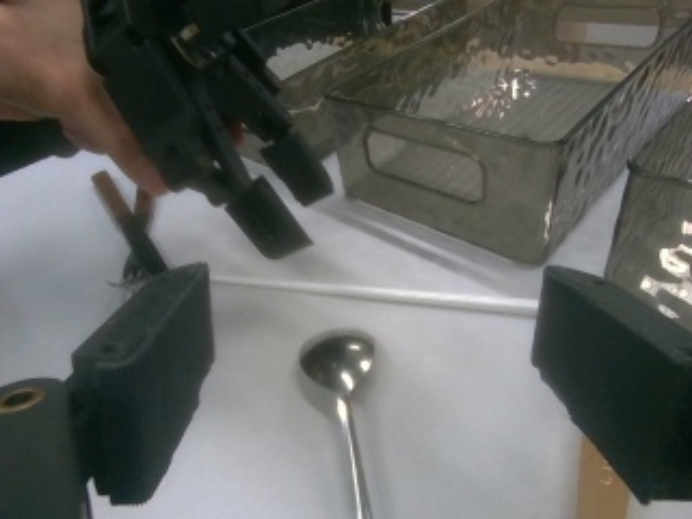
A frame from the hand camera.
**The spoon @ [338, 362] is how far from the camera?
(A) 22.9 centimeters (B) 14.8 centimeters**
(A) 22.9 centimeters

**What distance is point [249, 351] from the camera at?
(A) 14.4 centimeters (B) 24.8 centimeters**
(B) 24.8 centimeters

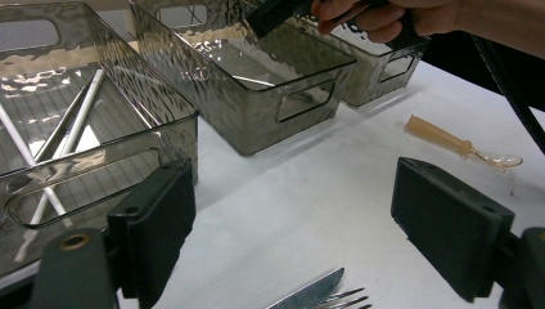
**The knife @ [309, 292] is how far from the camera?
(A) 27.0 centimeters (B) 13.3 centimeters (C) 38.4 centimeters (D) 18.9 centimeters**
(D) 18.9 centimeters

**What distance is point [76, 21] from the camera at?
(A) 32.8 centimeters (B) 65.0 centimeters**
(A) 32.8 centimeters

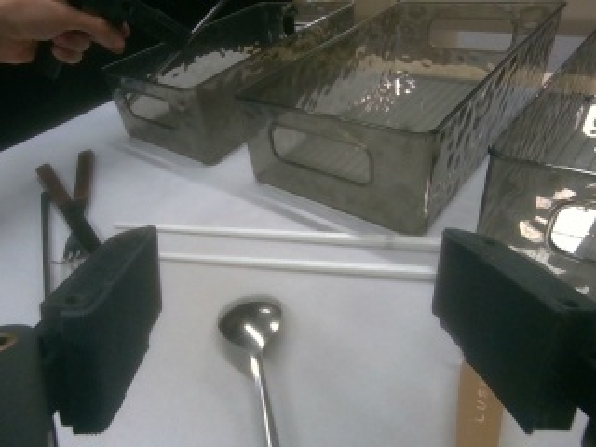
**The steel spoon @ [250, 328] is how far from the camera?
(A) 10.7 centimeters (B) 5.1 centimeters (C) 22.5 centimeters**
(C) 22.5 centimeters

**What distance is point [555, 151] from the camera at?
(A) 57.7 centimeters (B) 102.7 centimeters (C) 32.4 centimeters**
(C) 32.4 centimeters

